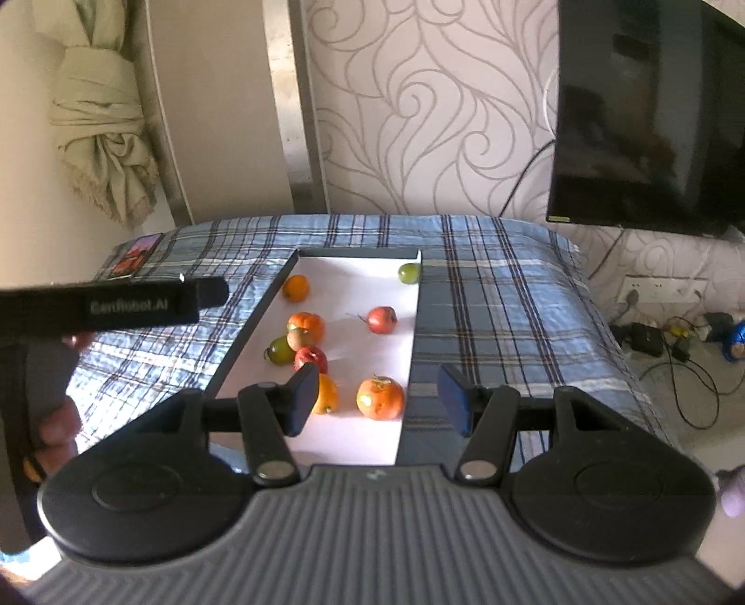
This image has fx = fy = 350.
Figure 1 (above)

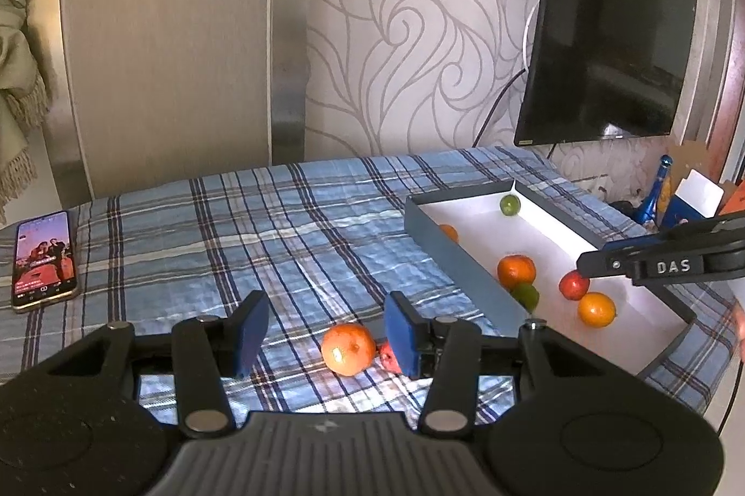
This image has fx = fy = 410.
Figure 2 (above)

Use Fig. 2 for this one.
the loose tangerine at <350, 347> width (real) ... 3.8cm
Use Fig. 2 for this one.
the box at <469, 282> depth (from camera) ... 34.9cm
